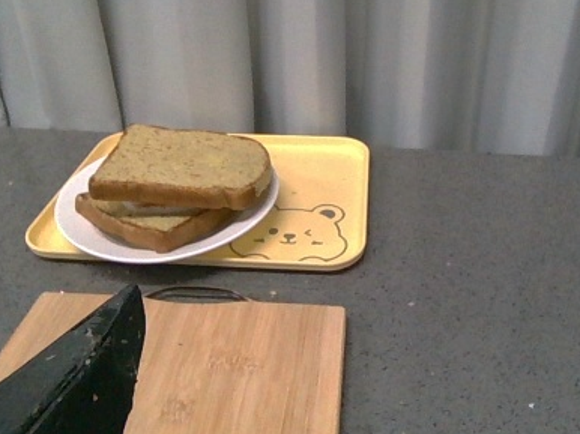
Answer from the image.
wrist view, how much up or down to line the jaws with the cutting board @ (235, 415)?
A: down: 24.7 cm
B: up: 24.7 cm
A
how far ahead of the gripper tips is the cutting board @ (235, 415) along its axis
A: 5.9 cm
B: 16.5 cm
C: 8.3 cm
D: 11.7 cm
B
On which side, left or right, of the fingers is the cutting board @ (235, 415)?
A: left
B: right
A
